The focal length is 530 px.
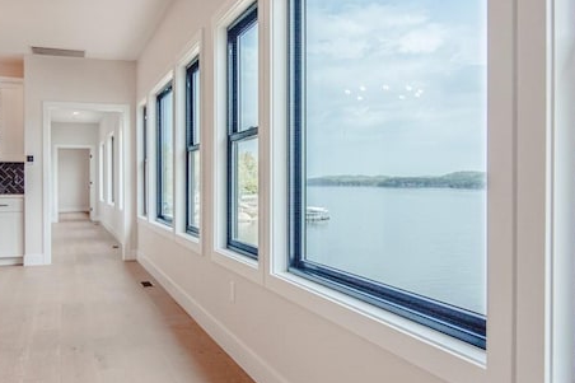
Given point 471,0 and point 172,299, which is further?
point 172,299

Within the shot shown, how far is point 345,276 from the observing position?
2226 millimetres

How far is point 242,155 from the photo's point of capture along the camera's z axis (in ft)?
11.4

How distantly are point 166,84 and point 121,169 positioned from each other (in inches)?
98.1

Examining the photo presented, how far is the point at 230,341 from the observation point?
334 centimetres

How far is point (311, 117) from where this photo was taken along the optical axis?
2.56 metres

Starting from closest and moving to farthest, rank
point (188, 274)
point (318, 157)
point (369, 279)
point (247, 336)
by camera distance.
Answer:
1. point (369, 279)
2. point (318, 157)
3. point (247, 336)
4. point (188, 274)

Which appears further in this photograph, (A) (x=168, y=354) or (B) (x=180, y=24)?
(B) (x=180, y=24)

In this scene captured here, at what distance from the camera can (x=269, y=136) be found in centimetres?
268

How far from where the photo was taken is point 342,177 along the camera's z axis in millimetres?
2295

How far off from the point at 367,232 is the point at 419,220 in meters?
0.35

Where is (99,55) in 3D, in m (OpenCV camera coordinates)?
(-2.52, -1.83, 7.07)

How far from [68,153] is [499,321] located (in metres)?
17.5

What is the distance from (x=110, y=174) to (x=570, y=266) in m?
11.5

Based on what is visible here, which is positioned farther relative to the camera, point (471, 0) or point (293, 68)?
point (293, 68)

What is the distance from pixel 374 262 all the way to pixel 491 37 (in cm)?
102

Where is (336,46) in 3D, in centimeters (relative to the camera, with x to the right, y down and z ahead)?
(22, -64, 234)

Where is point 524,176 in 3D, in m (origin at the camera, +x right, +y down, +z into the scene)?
(0.54, -0.03, 1.20)

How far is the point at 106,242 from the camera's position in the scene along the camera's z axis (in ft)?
31.5

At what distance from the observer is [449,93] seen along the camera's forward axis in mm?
1660

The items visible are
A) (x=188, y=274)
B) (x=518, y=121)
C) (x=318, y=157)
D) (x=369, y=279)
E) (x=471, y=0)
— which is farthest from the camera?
(x=188, y=274)

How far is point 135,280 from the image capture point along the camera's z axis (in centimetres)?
597

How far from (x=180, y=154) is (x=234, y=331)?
2147 millimetres
